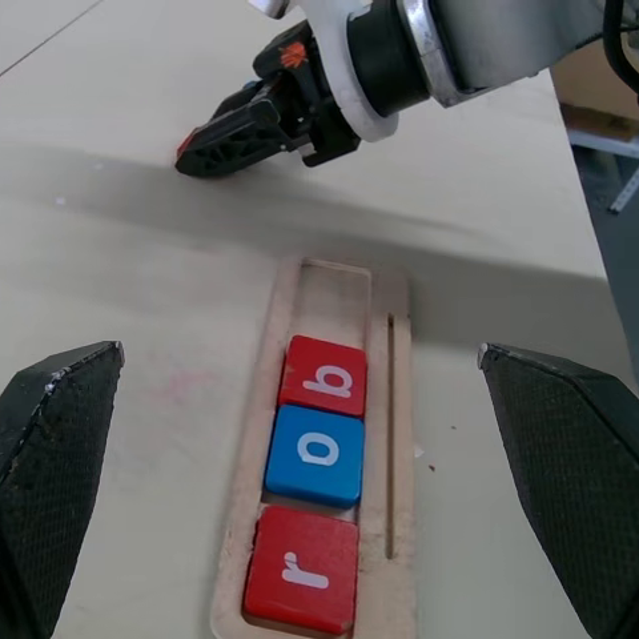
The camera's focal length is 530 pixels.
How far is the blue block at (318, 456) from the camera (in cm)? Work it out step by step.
Real size: about 2.9 cm
Edge pixels: (270, 447), (362, 465)
Apparent size = sqrt((362 - 270)^2 + (465 - 447)^2) = 94 px
Depth = focal length * real size / apparent size = 530 * 2.9 / 94 = 16.4 cm
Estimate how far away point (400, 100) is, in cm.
21.3
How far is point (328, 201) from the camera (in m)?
0.27
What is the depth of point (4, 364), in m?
0.18
